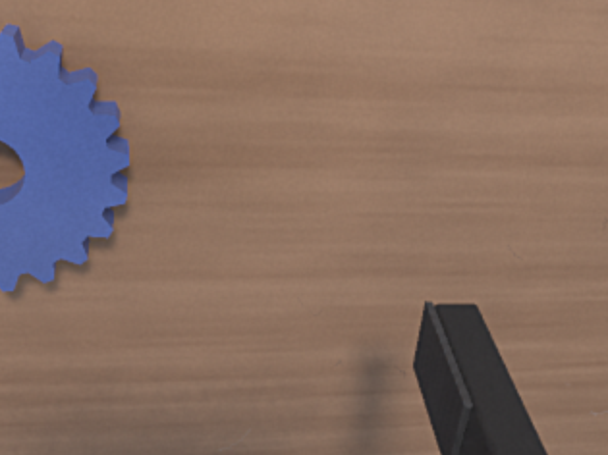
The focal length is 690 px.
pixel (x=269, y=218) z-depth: 16.4 centimetres
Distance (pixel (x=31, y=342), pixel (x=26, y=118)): 6.2 centimetres
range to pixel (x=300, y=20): 14.1 centimetres
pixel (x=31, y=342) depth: 16.5 centimetres
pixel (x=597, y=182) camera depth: 18.0 centimetres
